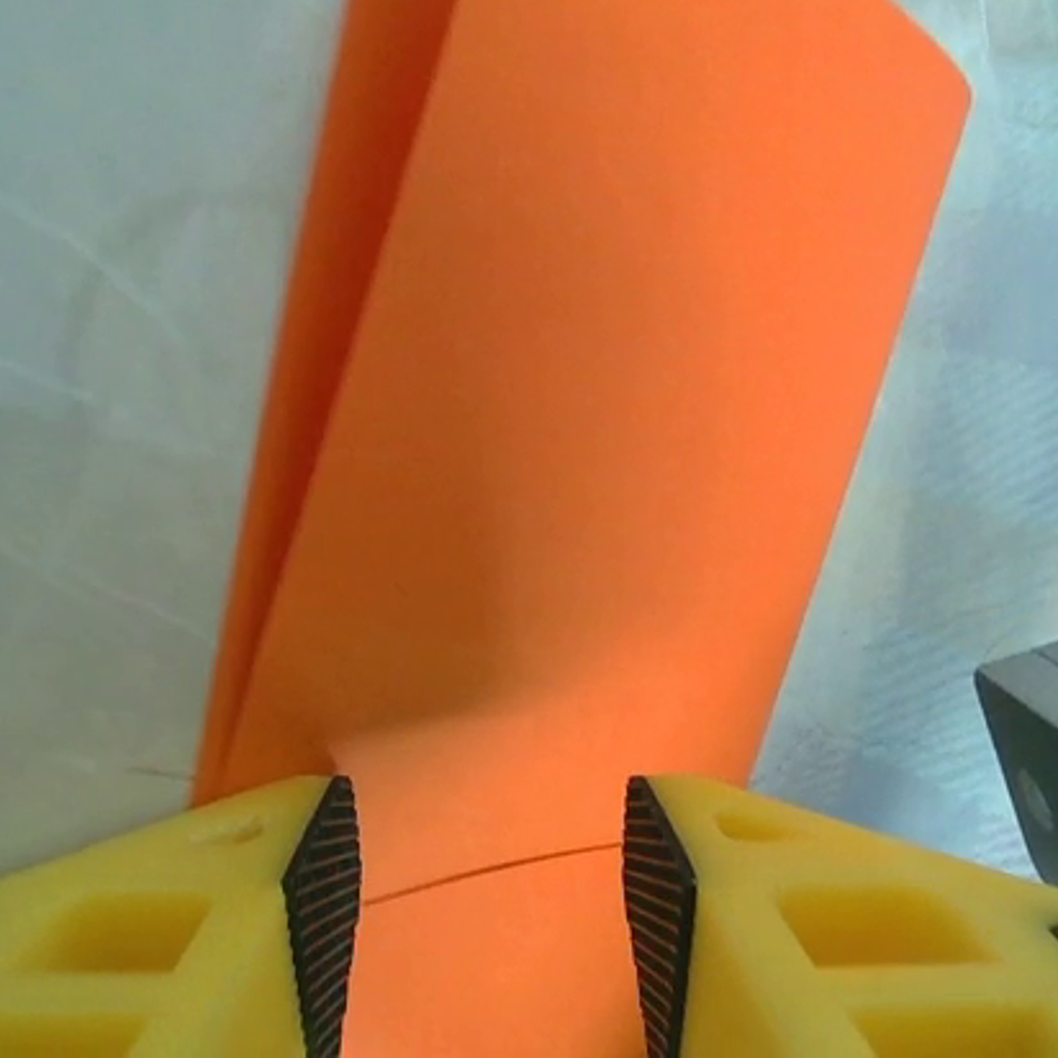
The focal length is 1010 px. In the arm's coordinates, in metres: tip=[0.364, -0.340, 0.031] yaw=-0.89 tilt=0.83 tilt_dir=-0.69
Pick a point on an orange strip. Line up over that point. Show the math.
Orange strip: at (684, 147)
Going straight down, the gripper lands at: (433, 794)
Gap right in the picture ≈ 0.028 m
Gap up in the picture ≈ 0.060 m
Picture right, in the arm's axes = (cos(yaw), sin(yaw)) = (cos(-0.89), sin(-0.89)) = (0.629, -0.777)
Picture up, in the arm's axes = (-sin(yaw), cos(yaw)) = (0.777, 0.629)
Move = gap right · picture right + gap up · picture up = 0.028 · (0.629, -0.777) + 0.060 · (0.777, 0.629) = (0.064, 0.016) m
Target = tip + move = (0.364, -0.340) + (0.064, 0.016) = (0.428, -0.324) m
Distance to move = √(0.064² + 0.016²) = 0.066 m
Already lined up (within 0.02 m)? 0.066 ≥ 0.02, so no
